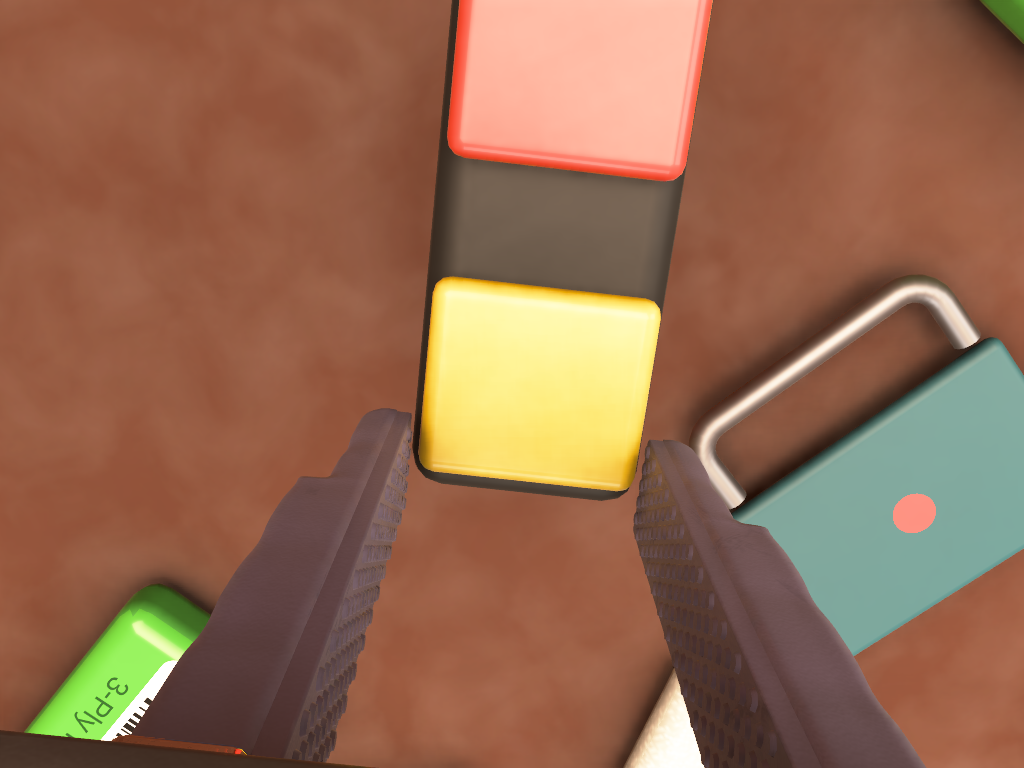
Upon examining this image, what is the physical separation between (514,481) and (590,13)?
0.10m

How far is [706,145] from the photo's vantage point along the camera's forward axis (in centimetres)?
30.8

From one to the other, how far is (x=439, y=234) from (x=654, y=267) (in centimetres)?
4.8

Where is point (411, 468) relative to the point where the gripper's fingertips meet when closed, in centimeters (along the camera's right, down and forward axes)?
(-4.2, 1.2, 13.5)

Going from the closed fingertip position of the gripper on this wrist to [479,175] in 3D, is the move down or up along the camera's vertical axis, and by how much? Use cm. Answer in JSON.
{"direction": "up", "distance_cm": 6.6}

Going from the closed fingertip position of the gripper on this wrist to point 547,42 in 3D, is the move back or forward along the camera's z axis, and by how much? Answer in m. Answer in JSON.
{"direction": "back", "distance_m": 0.035}

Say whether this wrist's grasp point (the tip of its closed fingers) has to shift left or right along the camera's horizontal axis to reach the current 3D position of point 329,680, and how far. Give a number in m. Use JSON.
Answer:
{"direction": "left", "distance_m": 0.026}

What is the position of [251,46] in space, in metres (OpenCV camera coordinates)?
(-0.090, -0.116, 0.301)

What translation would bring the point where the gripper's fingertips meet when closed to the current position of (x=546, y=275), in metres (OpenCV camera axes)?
(0.005, -0.045, -0.015)

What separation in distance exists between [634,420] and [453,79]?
0.08 m

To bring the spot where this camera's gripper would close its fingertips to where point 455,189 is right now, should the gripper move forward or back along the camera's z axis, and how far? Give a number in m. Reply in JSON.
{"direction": "back", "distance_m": 0.019}

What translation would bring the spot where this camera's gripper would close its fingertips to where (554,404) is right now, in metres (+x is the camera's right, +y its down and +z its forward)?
(0.006, -0.016, -0.015)

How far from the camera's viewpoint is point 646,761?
0.35m

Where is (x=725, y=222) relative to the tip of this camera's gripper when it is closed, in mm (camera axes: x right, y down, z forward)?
(74, -79, 108)

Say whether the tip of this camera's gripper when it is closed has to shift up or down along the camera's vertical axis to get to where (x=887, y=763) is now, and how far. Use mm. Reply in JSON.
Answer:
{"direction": "down", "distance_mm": 22}

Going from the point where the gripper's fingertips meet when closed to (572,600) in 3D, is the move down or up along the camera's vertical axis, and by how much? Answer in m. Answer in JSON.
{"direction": "down", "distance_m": 0.068}

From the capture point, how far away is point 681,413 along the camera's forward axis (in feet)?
1.10

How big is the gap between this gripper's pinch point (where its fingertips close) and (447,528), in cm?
14.9

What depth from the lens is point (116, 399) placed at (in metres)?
0.34

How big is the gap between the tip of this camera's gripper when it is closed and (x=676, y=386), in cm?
14.0
